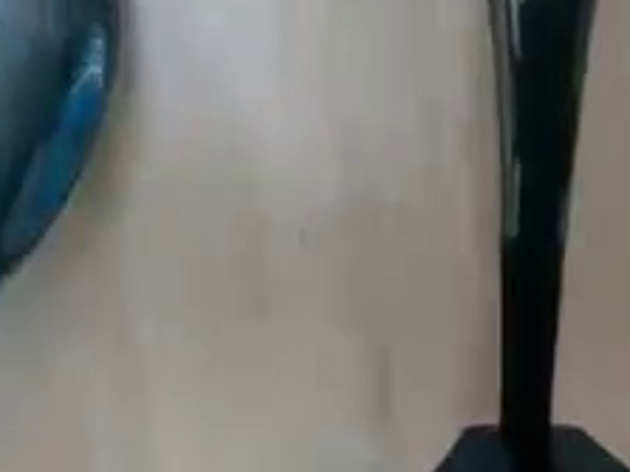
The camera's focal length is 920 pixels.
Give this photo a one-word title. Closeup
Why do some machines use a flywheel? A flywheel stores rotational energy and helps keep the machine's speed steady.
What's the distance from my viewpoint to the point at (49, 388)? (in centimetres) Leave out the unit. 14.3
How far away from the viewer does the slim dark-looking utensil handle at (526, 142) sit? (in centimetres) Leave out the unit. 12.0
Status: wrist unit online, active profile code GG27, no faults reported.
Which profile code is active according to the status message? The active profile code is GG27.
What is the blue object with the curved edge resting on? a pale, wood-like surface
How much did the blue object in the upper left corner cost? The photo can't show what it cost, so I can't tell.
